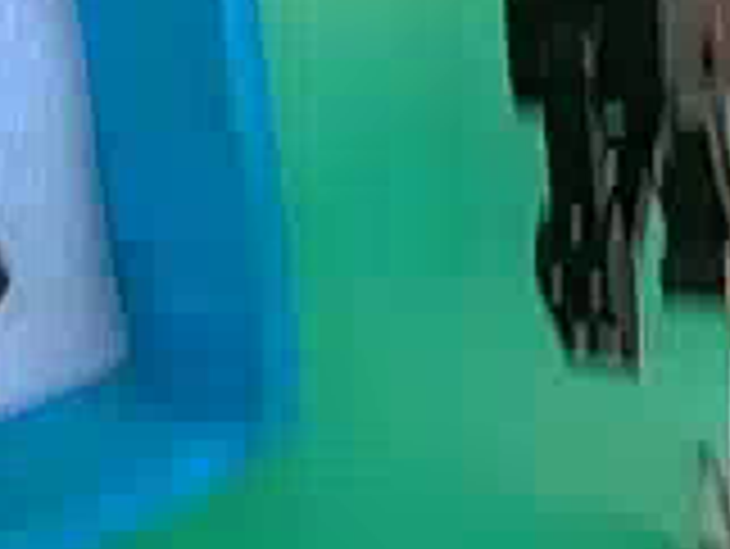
Operator: What's the camera depth reading for the bin wall at <188, 124>? Answer in a sentence.
Robot: The bin wall at <188, 124> sits about 40.4 cm away.
Operator: what depth is pixel <15, 179> at
Answer in a sentence.
Robot: Pixel <15, 179> sits about 41.6 cm away.
Operator: How far does the camera sit from pixel <256, 292>? Tell me briefly.
Robot: 40.7 cm or so.
Operator: how far away is pixel <219, 183> from the camera in this shot
Tell me briefly.
Robot: Approximately 40.3 cm.
Operator: Distance between the bin wall at <188, 124> and pixel <38, 102> please
Tell me briefly.
Robot: Approximately 6.9 cm.
Operator: What is the true 3D distance from pixel <650, 29> to pixel <15, 179>? Tell me briefly.
Robot: ~27.1 cm
Operator: Of pixel <38, 102> and pixel <460, 474>, is the latter farther from the camera?
Robot: yes
